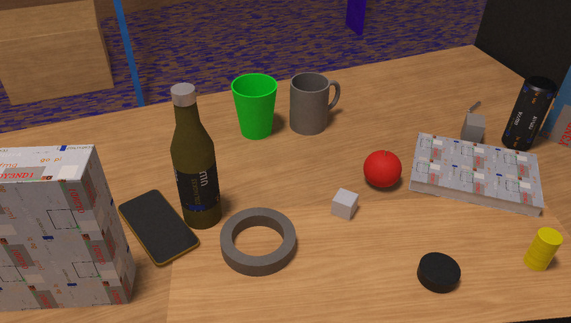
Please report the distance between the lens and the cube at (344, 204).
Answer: 692mm
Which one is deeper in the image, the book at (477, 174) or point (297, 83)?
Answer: point (297, 83)
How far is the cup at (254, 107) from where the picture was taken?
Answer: 806mm
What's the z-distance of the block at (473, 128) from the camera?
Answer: 828mm
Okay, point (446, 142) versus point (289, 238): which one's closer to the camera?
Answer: point (289, 238)
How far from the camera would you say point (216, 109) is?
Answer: 945mm
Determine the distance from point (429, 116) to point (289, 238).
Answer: 452mm
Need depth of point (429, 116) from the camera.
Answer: 930mm
